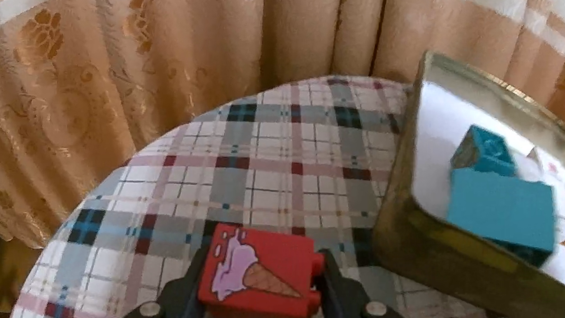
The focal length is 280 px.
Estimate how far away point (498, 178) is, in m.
0.104
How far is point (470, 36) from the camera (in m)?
0.224
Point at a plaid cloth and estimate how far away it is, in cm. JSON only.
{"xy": [298, 158], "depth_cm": 17.9}
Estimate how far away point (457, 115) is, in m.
0.204
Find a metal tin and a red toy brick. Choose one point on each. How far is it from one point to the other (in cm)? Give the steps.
Metal tin: at (414, 244), depth ≈ 11.2 cm
Red toy brick: at (256, 274), depth ≈ 9.3 cm
Difference in the image plane ≈ 7.3 cm
Depth difference = 11.2 - 9.3 = 1.9 cm
Total distance = sqrt(difference in the image plane^2 + depth difference^2) = sqrt(7.3^2 + 1.9^2) = 7.5 cm
